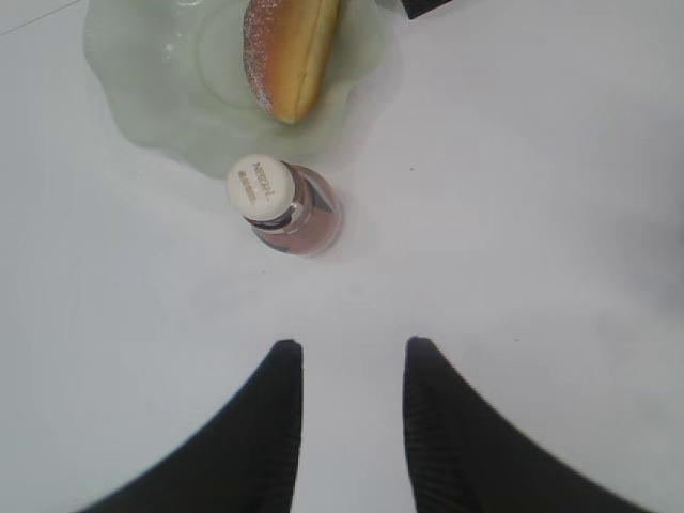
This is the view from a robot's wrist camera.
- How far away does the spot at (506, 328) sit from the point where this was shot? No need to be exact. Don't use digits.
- Thirty-nine centimetres.
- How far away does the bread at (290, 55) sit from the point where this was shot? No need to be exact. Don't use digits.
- Thirty-six centimetres.
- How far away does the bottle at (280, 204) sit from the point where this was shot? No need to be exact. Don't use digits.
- Twenty-five centimetres.
